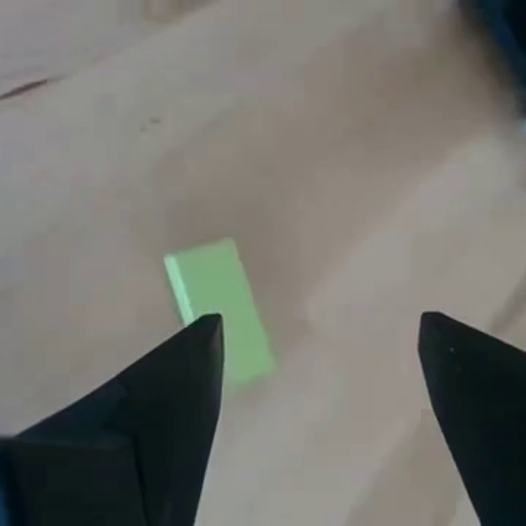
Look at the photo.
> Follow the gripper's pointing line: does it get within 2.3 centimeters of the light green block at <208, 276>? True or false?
False.
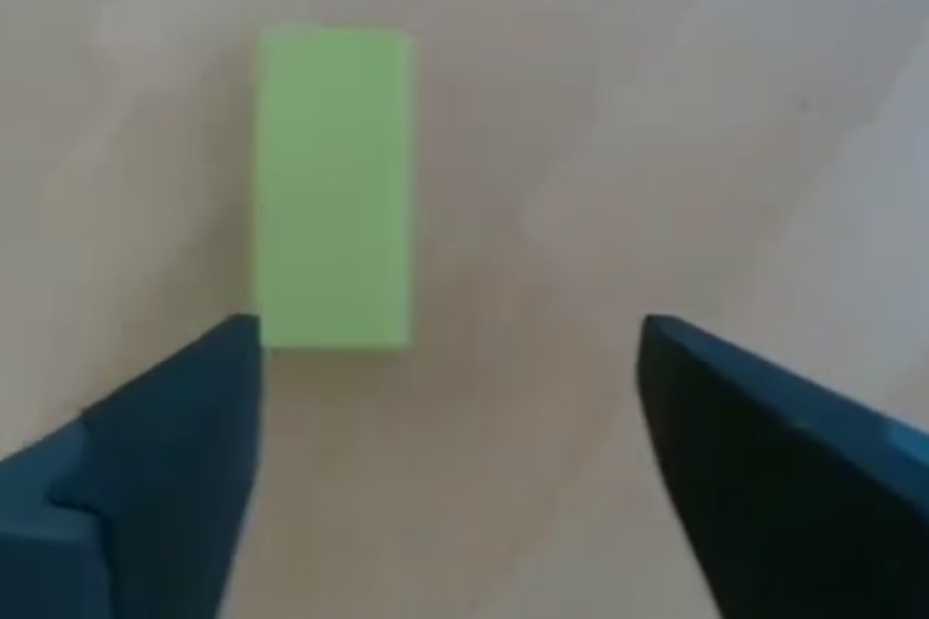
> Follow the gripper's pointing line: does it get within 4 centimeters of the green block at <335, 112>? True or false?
True.
